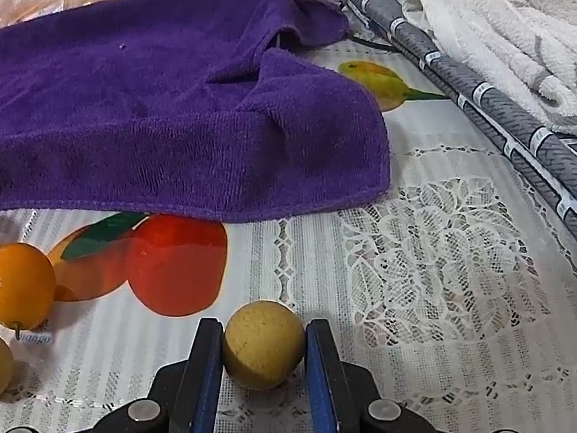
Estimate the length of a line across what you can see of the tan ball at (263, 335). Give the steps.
Actual size ≈ 2.5 cm
Opposite edges: (263, 301), (263, 390)
Size in pixels = 390 − 301 = 89 px
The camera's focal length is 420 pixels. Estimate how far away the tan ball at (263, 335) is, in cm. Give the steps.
Depth = focal length × actual size ÷ size in pixels = 420 × 2.5 ÷ 89 = 11.8 cm
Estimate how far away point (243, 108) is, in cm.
15.9
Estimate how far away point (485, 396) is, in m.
0.111
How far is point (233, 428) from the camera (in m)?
0.115
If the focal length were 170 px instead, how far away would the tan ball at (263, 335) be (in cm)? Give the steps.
Depth = focal length × actual size ÷ size in pixels = 170 × 2.5 ÷ 89 = 4.8 cm
